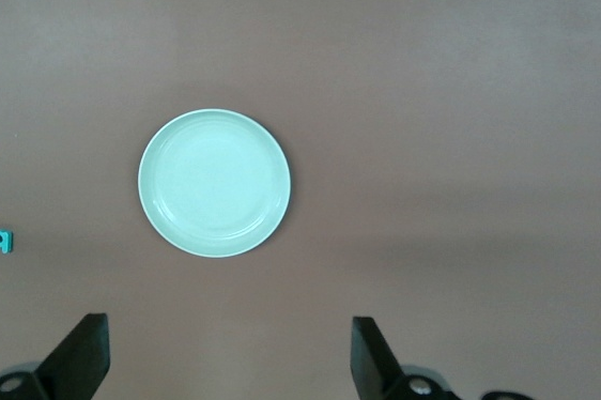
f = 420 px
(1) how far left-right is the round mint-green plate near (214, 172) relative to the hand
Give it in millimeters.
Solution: left: 48 millimeters
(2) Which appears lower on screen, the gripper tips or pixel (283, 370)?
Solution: pixel (283, 370)
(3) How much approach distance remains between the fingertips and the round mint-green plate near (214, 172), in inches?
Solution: 15.5 inches
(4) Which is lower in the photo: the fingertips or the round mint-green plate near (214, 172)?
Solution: the fingertips
